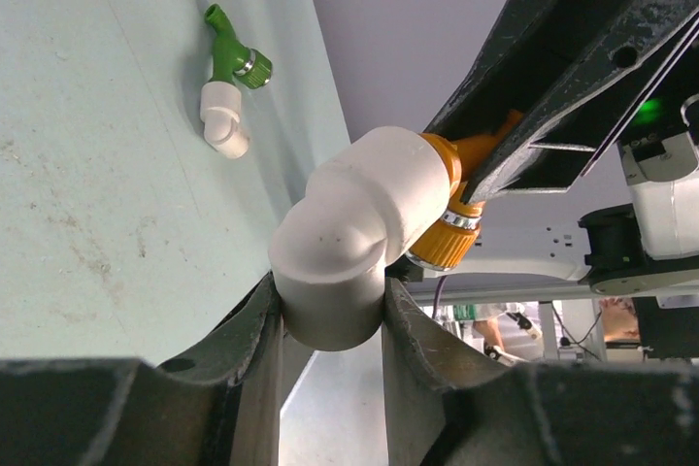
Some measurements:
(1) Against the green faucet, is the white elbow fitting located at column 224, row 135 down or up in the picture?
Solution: Down.
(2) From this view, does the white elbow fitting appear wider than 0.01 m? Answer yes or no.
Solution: Yes.
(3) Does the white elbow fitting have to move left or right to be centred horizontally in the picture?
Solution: Right.
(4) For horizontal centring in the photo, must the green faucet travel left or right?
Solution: Right.
